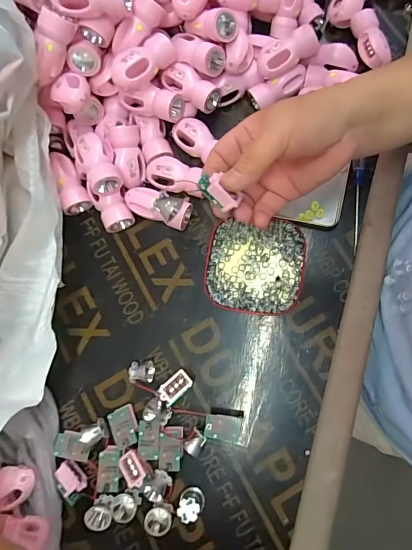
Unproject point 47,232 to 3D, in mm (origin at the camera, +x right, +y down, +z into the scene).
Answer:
(-156, -51, 430)

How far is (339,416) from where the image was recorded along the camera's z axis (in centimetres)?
37.3

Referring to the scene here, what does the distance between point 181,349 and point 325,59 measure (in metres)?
0.344

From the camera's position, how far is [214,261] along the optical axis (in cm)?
40.8

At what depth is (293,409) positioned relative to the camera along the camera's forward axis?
0.386 metres

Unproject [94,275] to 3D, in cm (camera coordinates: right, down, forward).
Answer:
(-11.0, -0.7, 43.7)

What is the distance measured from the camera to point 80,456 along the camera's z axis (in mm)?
404

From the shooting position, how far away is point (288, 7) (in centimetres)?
37.2

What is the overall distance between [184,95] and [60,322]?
10.50 inches

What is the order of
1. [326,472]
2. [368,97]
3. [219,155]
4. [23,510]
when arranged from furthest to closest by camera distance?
[23,510] > [326,472] > [219,155] > [368,97]

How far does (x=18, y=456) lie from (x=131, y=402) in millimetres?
112

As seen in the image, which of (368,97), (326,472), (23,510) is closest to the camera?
(368,97)

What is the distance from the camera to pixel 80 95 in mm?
365

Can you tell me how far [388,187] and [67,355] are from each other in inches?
14.74

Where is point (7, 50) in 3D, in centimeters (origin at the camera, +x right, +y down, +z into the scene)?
(-14.4, -17.2, 29.7)

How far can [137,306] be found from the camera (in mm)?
426

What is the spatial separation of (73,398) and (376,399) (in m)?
0.312

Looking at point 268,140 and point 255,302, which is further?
point 255,302

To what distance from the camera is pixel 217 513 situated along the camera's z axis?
1.290ft

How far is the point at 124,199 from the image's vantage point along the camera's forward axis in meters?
0.415

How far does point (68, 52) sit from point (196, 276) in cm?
24.8

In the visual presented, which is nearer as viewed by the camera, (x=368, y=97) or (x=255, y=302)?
(x=368, y=97)

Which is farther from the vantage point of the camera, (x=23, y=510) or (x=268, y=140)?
(x=23, y=510)
